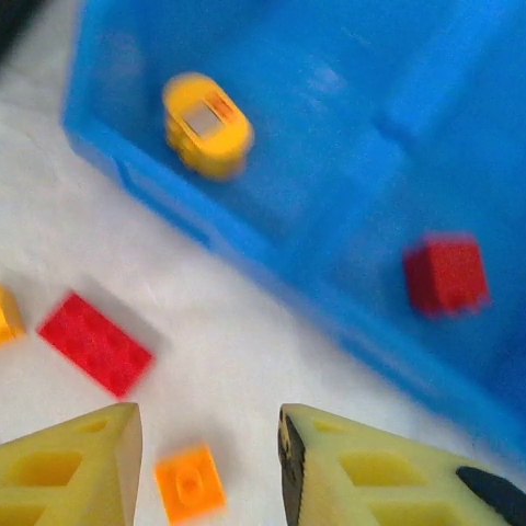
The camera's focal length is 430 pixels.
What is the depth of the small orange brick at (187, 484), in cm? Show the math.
Physical span ≈ 3.1 cm
Endpoints: (160, 494), (218, 474)
Span in pixels = √((218 - 160)² + (494 - 474)²) = 61 px
Distance from the camera = focal length · physical span / span in pixels = 430 · 3.1 / 61 = 21.9 cm
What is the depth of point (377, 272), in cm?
28.2
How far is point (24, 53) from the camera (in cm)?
31.8
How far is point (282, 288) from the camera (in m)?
0.23
